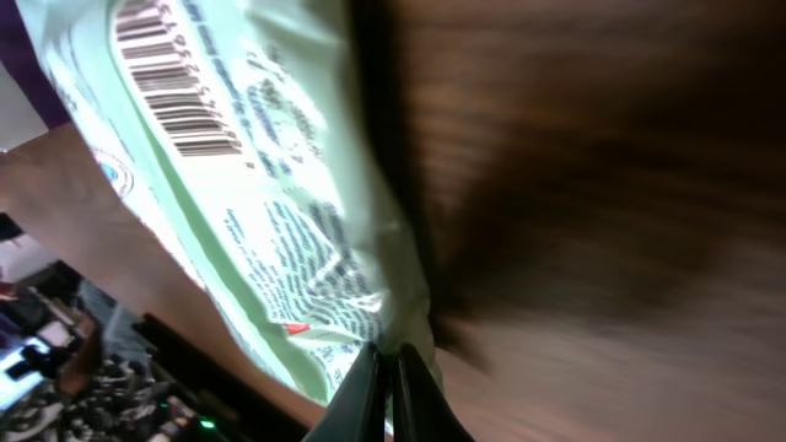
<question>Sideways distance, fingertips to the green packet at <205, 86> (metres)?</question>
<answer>Left: 0.030 metres</answer>
